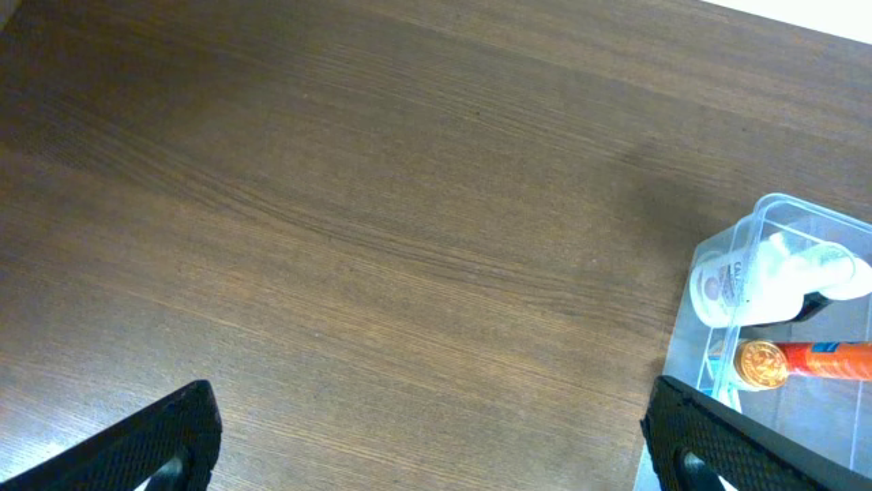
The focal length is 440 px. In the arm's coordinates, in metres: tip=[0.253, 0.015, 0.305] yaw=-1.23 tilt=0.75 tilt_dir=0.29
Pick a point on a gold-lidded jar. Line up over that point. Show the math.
Gold-lidded jar: pixel (760, 360)
Going straight down, the gripper lands at: (420, 385)
Offset right in the image ≈ 0.283 m
Offset up in the image ≈ 0.021 m
Image right, in the arm's axes = (cos(yaw), sin(yaw)) = (cos(-1.23), sin(-1.23)) = (0.334, -0.942)
Image up, in the arm's axes = (-sin(yaw), cos(yaw)) = (0.942, 0.334)
Move = offset right × image right + offset up × image up = 0.283 × (0.334, -0.942) + 0.021 × (0.942, 0.334) = (0.114, -0.260) m
New position = tip + move = (0.253, 0.015) + (0.114, -0.260) = (0.367, -0.245) m
Distance to move = √(0.114² + (-0.260)²) = 0.284 m
Lined up before the move (within 0.02 m)? 0.284 ≥ 0.02, so no
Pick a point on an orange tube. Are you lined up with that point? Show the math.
Orange tube: pixel (831, 360)
Going straight down, the gripper lands at: (420, 385)
Offset right in the image ≈ 0.312 m
Offset up in the image ≈ 0.020 m
Image right, in the arm's axes = (cos(yaw), sin(yaw)) = (cos(-1.23), sin(-1.23)) = (0.334, -0.942)
Image up, in the arm's axes = (-sin(yaw), cos(yaw)) = (0.942, 0.334)
Move = offset right × image right + offset up × image up = 0.312 × (0.334, -0.942) + 0.020 × (0.942, 0.334) = (0.123, -0.287) m
New position = tip + move = (0.253, 0.015) + (0.123, -0.287) = (0.376, -0.272) m
Distance to move = √(0.123² + (-0.287)²) = 0.312 m
Lined up (within 0.02 m)? 0.312 ≥ 0.02, so no
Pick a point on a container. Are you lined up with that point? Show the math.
Container: pixel (788, 259)
Going straight down, the gripper lands at: (420, 385)
Offset right in the image ≈ 0.273 m
Offset up in the image ≈ 0.092 m
Image right, in the arm's axes = (cos(yaw), sin(yaw)) = (cos(-1.23), sin(-1.23)) = (0.334, -0.942)
Image up, in the arm's axes = (-sin(yaw), cos(yaw)) = (0.942, 0.334)
Move = offset right × image right + offset up × image up = 0.273 × (0.334, -0.942) + 0.092 × (0.942, 0.334) = (0.178, -0.226) m
New position = tip + move = (0.253, 0.015) + (0.178, -0.226) = (0.431, -0.211) m
Distance to move = √(0.178² + (-0.226)²) = 0.288 m
Lined up (within 0.02 m)? 0.288 ≥ 0.02, so no
